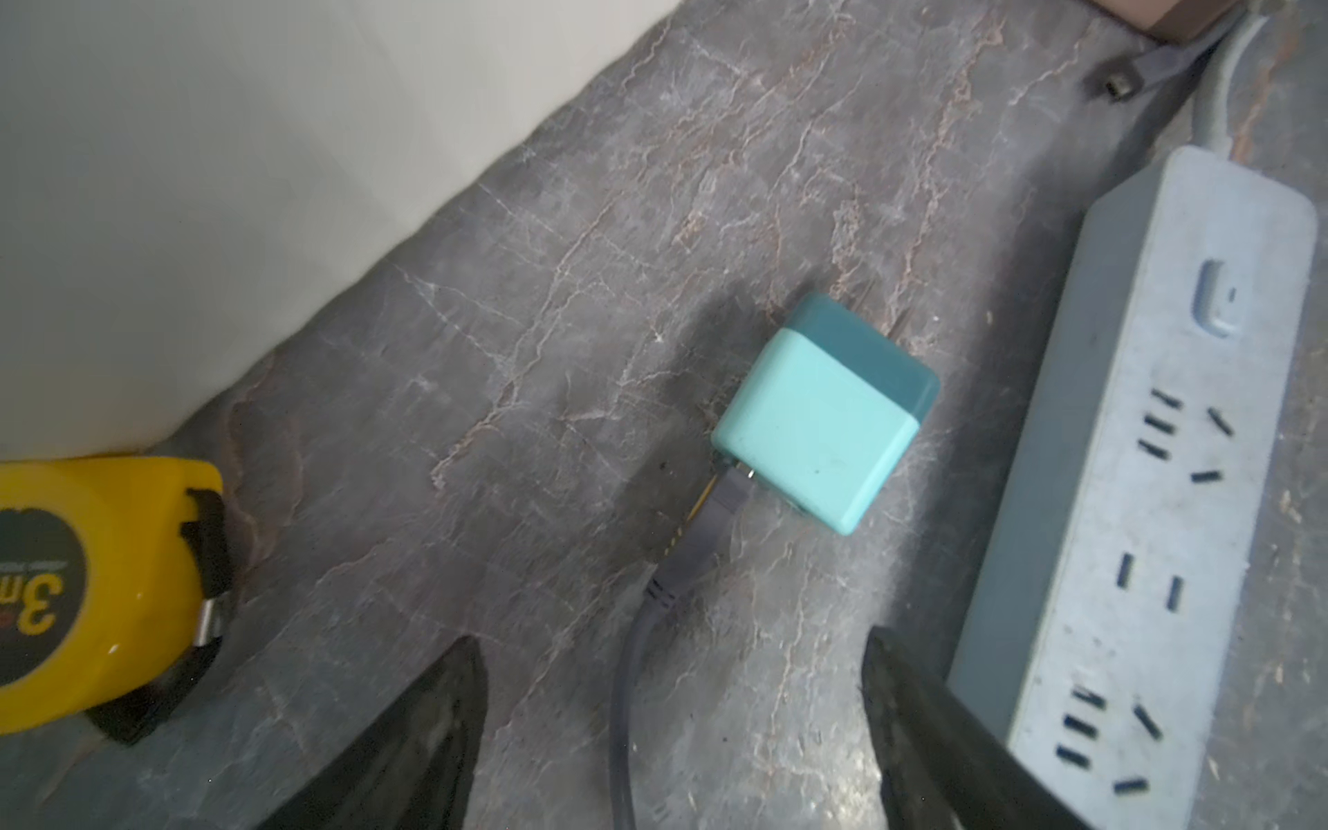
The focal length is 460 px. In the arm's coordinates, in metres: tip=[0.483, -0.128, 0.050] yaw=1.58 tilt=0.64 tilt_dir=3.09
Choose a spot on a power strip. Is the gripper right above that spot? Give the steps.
Power strip: at (1149, 467)
Where the gripper would land: (666, 616)
Offset right in the image: about 0.117 m
Offset up in the image: about 0.037 m
Image right, in the arm's axes = (cos(yaw), sin(yaw)) = (cos(1.58), sin(1.58)) = (-0.009, 1.000)
Image up, in the arm's axes = (-sin(yaw), cos(yaw)) = (-1.000, -0.009)
Move = offset right * image right + offset up * image up = 0.117 * (-0.009, 1.000) + 0.037 * (-1.000, -0.009) = (-0.038, 0.117) m
Goal = tip + move = (0.483, -0.128) + (-0.038, 0.117) = (0.445, -0.011) m
Distance to move = sqrt((-0.038)^2 + 0.117^2) = 0.123 m
Lined up (within 0.02 m)? 0.123 >= 0.02, so no
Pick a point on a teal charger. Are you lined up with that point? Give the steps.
Teal charger: at (818, 423)
Where the gripper would land: (666, 616)
Offset right in the image: about 0.037 m
Offset up in the image: about 0.048 m
Image right, in the arm's axes = (cos(yaw), sin(yaw)) = (cos(1.58), sin(1.58)) = (-0.009, 1.000)
Image up, in the arm's axes = (-sin(yaw), cos(yaw)) = (-1.000, -0.009)
Move = offset right * image right + offset up * image up = 0.037 * (-0.009, 1.000) + 0.048 * (-1.000, -0.009) = (-0.048, 0.037) m
Goal = tip + move = (0.483, -0.128) + (-0.048, 0.037) = (0.435, -0.091) m
Distance to move = sqrt((-0.048)^2 + 0.037^2) = 0.061 m
Lined up (within 0.02 m)? 0.061 >= 0.02, so no
